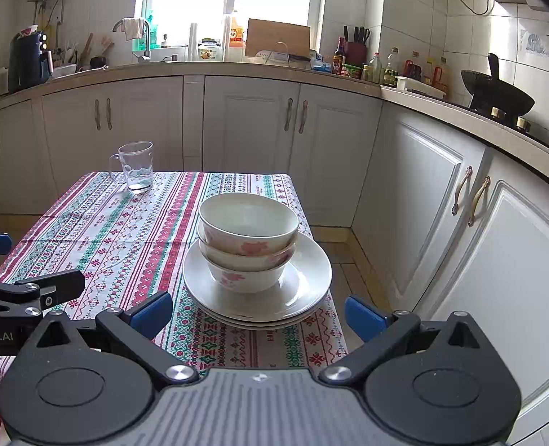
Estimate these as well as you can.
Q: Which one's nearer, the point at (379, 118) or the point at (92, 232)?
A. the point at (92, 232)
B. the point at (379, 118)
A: A.
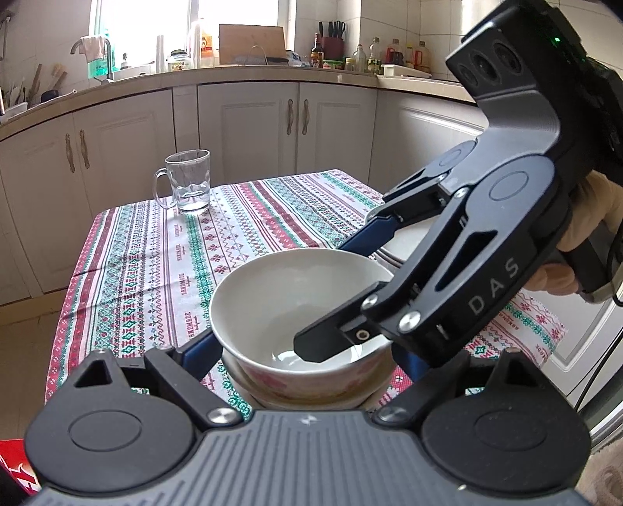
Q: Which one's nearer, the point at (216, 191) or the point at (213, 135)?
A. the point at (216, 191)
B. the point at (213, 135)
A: A.
